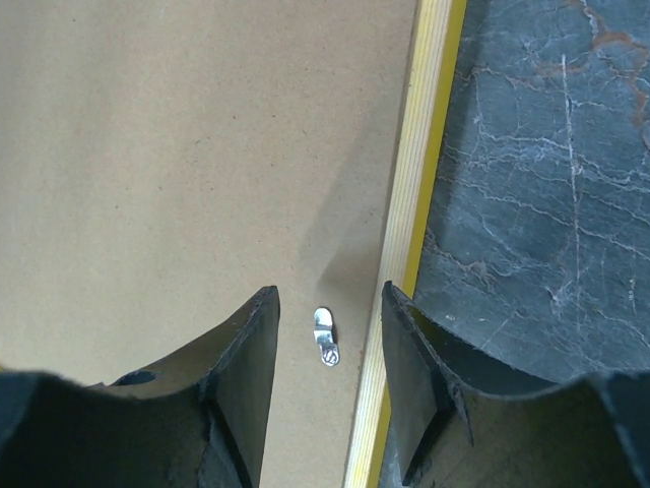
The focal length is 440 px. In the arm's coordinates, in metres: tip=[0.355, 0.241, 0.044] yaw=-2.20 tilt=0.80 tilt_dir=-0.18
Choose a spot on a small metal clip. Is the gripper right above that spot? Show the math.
Small metal clip: at (322, 332)
Where the gripper would land: (358, 276)
Offset right in the picture: about -0.016 m
Offset up in the picture: about -0.027 m
Picture right, in the arm's axes = (cos(yaw), sin(yaw)) = (cos(-2.20), sin(-2.20)) = (-0.589, -0.808)
Picture up, in the arm's axes = (-sin(yaw), cos(yaw)) = (0.808, -0.589)
Move = offset right * picture right + offset up * picture up = -0.016 * (-0.589, -0.808) + (-0.027) * (0.808, -0.589) = (-0.012, 0.029) m
New position = tip + move = (0.355, 0.241) + (-0.012, 0.029) = (0.343, 0.270) m
Distance to move = sqrt((-0.012)^2 + 0.029^2) = 0.031 m
Lined up (within 0.02 m)? 0.031 >= 0.02, so no
